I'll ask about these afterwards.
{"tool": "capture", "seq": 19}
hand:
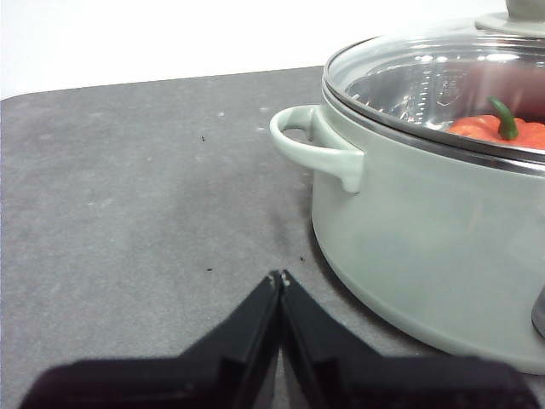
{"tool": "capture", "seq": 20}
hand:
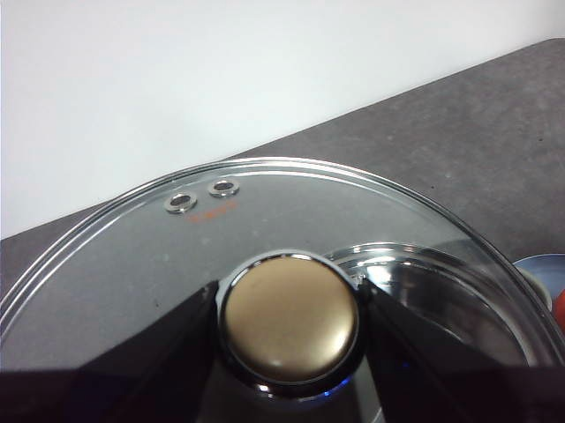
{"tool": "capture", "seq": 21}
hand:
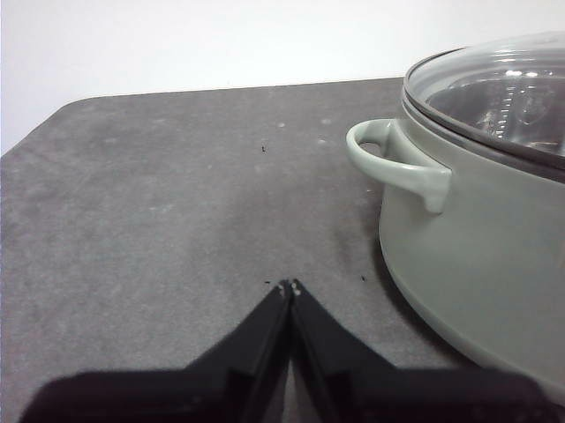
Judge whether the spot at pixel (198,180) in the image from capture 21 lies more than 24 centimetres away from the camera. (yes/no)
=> yes
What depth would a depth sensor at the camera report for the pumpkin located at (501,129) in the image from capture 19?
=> 24.0 centimetres
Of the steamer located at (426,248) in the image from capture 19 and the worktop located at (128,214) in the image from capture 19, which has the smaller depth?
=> the steamer
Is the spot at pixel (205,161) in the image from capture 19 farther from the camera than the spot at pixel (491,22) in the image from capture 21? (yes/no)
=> no
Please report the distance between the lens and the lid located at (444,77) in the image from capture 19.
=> 32.2 centimetres
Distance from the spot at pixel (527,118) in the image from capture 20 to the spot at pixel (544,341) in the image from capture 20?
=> 73.7 centimetres
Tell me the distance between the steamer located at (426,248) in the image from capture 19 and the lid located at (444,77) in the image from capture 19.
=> 19.6 centimetres
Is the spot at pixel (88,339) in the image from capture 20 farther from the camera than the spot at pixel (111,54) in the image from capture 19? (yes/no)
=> no
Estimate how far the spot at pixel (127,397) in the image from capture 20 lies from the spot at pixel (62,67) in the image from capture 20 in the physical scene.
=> 66.7 centimetres
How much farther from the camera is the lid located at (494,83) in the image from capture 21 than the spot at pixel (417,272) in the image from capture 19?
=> 10.9 centimetres
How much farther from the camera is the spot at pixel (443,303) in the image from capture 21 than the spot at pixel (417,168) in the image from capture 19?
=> 4.6 centimetres
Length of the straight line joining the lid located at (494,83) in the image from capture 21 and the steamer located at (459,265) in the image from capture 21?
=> 17.6 centimetres
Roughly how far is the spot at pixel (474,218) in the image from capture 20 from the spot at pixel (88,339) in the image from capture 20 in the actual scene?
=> 57.0 centimetres
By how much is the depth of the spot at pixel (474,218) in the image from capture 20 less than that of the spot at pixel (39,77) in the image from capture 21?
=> 9.8 centimetres
